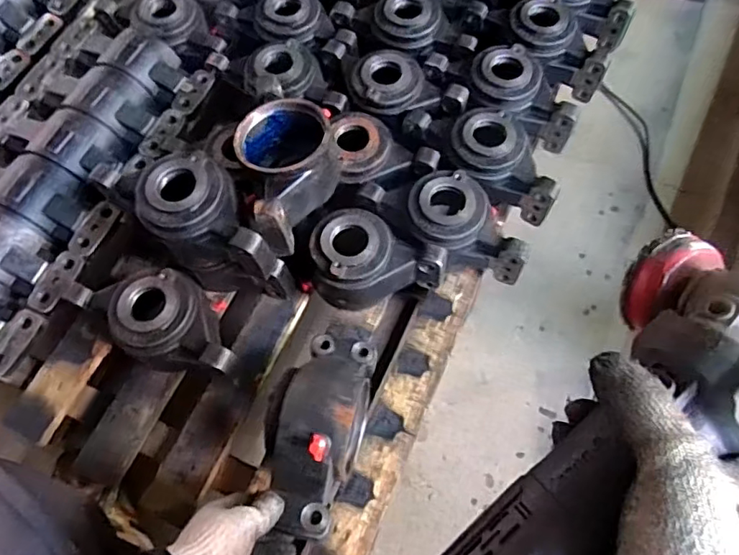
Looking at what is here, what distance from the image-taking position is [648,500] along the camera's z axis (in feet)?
0.783

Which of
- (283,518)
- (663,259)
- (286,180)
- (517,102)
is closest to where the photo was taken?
(663,259)

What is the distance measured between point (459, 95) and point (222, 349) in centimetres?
46.1

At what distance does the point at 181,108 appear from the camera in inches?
32.11

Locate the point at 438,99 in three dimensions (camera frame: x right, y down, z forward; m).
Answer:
(0.095, -0.247, 0.776)

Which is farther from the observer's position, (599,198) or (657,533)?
(599,198)

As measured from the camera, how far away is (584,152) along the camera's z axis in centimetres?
92.1

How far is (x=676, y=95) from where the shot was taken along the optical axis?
3.147ft

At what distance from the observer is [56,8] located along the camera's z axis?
918 millimetres

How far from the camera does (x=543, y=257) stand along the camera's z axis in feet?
2.882

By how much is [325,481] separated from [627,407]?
38.9cm

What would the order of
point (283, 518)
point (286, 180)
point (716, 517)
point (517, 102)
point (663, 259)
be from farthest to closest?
point (517, 102) → point (286, 180) → point (283, 518) → point (663, 259) → point (716, 517)

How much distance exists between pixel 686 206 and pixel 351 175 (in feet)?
1.861

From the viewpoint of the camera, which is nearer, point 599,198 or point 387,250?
point 387,250

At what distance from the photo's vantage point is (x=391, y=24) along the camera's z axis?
817 mm

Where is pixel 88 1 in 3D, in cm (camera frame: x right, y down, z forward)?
(-48.0, -47.3, 95.7)

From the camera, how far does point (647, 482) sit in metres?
0.242

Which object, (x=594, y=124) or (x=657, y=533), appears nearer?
(x=657, y=533)

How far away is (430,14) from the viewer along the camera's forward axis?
32.11 inches

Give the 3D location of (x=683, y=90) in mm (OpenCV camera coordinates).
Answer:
(541, -322, 966)

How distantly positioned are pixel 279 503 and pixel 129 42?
26.54 inches

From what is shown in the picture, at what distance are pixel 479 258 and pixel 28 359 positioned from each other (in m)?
0.598

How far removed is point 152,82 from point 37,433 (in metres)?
0.507
